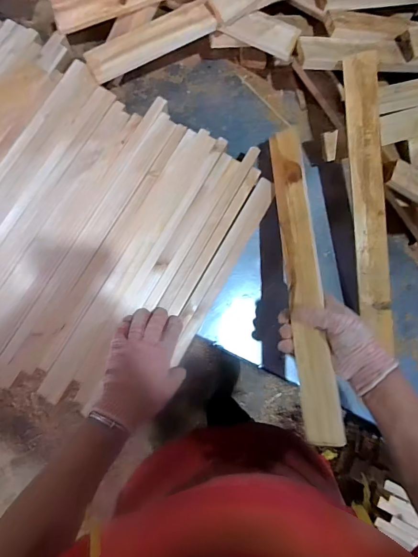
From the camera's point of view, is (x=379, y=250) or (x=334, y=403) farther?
(x=379, y=250)

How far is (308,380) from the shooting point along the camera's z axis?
48.7 cm

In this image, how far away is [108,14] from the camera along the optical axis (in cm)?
57.6

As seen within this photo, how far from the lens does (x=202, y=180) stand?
1.967 ft

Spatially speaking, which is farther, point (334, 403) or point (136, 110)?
point (136, 110)

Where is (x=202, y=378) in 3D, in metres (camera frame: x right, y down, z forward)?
(-0.027, 0.386, 1.311)

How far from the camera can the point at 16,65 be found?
0.571 meters

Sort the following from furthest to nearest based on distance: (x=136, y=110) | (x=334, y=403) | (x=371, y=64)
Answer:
(x=136, y=110) → (x=371, y=64) → (x=334, y=403)

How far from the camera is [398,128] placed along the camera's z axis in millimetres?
627

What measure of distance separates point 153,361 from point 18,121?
45.8cm

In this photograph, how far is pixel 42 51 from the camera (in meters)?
0.599

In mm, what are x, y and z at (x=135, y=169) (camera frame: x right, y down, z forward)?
(-127, -188, 587)

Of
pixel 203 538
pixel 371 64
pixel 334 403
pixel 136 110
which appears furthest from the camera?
pixel 136 110

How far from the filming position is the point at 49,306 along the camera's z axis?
544 mm

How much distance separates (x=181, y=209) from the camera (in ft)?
1.937

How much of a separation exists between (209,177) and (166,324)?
270 mm

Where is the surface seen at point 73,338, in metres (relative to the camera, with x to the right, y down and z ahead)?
(-0.214, 0.096, 0.540)

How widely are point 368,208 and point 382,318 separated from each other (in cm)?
19.2

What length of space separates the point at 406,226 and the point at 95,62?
0.647 meters

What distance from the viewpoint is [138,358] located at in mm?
484

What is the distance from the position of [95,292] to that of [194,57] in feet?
1.670

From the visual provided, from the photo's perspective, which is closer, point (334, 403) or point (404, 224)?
point (334, 403)

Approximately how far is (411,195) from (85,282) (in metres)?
0.582
